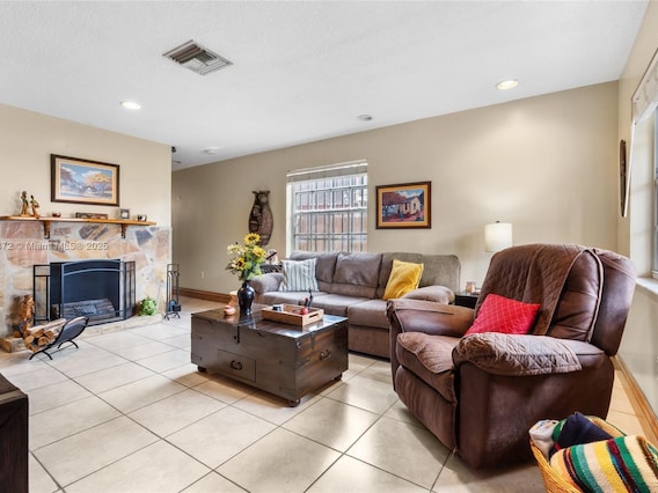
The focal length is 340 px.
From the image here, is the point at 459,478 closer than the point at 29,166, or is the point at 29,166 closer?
the point at 459,478

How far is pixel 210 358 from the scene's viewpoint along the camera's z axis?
2628 millimetres

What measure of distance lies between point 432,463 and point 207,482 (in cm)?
104

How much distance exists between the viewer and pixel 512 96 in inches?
131

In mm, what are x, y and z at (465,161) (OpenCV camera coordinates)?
(1465, -915, 3681)

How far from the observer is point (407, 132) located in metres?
4.06

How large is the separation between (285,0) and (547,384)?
2.45m

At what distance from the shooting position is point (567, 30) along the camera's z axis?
229 centimetres

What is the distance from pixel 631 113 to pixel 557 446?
2.51m

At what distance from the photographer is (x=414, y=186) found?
3993mm

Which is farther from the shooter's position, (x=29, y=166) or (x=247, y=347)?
(x=29, y=166)

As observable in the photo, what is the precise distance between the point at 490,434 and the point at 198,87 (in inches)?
133

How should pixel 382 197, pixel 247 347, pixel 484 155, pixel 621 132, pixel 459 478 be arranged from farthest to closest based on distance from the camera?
pixel 382 197 → pixel 484 155 → pixel 621 132 → pixel 247 347 → pixel 459 478

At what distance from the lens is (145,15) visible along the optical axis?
2139mm

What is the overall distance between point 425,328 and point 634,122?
80.2 inches

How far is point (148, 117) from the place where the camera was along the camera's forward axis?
3.89 m

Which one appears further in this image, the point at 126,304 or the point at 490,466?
the point at 126,304

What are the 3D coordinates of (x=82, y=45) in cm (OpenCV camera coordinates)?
(-176, -144, 246)

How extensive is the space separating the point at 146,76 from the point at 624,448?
376 centimetres

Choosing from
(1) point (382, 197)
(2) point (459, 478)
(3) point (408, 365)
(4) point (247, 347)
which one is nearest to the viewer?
(2) point (459, 478)

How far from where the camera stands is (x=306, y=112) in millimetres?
3761

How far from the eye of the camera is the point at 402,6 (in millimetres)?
2059

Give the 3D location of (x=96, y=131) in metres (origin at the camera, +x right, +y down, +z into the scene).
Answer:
(-2.86, -1.42, 4.24)
